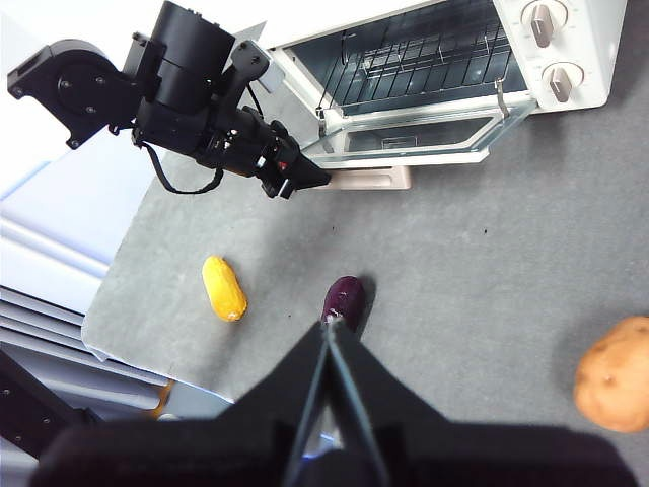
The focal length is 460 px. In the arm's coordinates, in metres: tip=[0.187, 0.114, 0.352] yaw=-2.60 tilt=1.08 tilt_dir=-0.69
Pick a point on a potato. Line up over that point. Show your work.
Potato: pixel (615, 373)
Where the gripper would land: (551, 482)
Gap right in the picture ≈ 0.071 m
Gap up in the picture ≈ 0.059 m
Picture right, in the arm's axes = (cos(yaw), sin(yaw)) = (cos(-2.60), sin(-2.60)) = (-0.857, -0.516)
Picture up, in the arm's axes = (-sin(yaw), cos(yaw)) = (0.516, -0.857)
Move = gap right * picture right + gap up * picture up = 0.071 * (-0.857, -0.516) + 0.059 * (0.516, -0.857) = (-0.030, -0.087) m
New position = tip + move = (0.187, 0.114) + (-0.030, -0.087) = (0.157, 0.027) m
Distance to move = sqrt((-0.030)^2 + (-0.087)^2) = 0.092 m
Lined up before the move (within 0.02 m)? 0.092 >= 0.02, so no
